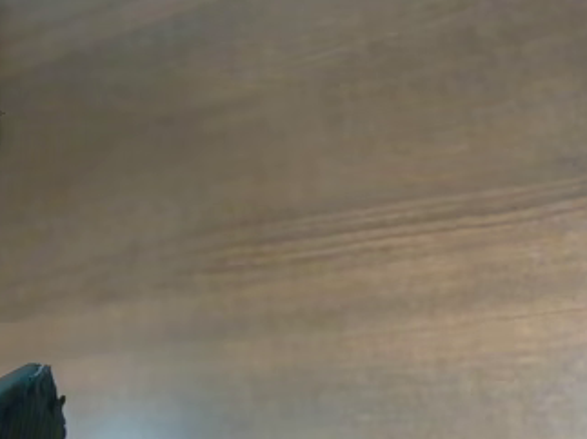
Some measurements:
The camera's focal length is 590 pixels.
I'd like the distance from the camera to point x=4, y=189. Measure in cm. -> The camera is 67.2 centimetres from point x=4, y=189.
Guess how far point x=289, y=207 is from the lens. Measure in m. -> That's 0.528 metres.
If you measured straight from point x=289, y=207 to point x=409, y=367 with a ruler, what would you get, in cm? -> Close to 17.0 centimetres.
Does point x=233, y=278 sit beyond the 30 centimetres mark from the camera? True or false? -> true
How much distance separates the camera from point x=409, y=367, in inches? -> 18.5 inches or so.
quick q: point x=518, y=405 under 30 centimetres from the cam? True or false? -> false
